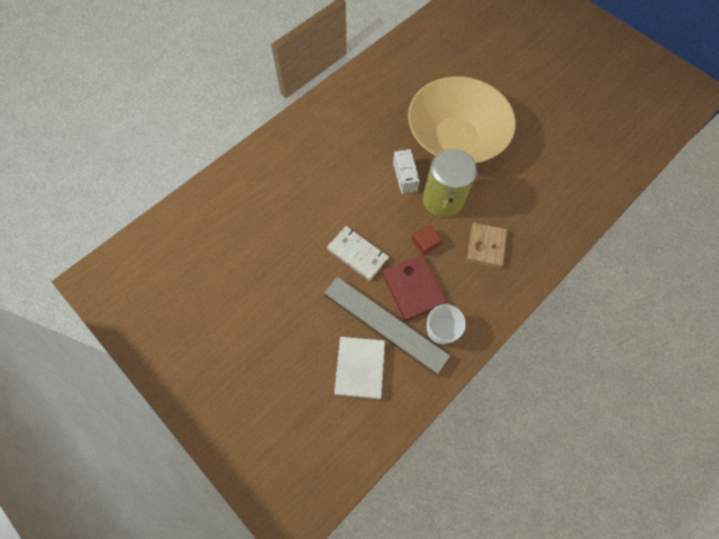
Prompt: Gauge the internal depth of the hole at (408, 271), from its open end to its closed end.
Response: around 11 mm

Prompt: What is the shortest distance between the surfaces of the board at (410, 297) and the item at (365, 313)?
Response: around 9 mm

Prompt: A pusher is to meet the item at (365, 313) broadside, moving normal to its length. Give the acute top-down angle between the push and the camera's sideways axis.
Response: around 55 degrees

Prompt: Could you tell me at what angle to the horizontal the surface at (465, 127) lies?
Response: around 1 degree

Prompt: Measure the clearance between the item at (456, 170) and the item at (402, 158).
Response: around 13 mm

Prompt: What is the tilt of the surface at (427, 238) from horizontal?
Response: around 1 degree

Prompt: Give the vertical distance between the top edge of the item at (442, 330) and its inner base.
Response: around 41 mm

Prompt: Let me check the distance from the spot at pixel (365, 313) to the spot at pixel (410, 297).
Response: around 80 mm

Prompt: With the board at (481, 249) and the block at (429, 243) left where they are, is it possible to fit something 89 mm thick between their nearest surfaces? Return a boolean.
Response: false

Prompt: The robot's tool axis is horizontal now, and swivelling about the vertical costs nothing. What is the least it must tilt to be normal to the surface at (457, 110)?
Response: around 50 degrees

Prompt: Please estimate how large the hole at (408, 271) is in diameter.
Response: around 19 mm

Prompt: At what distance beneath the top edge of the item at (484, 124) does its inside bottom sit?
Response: around 50 mm

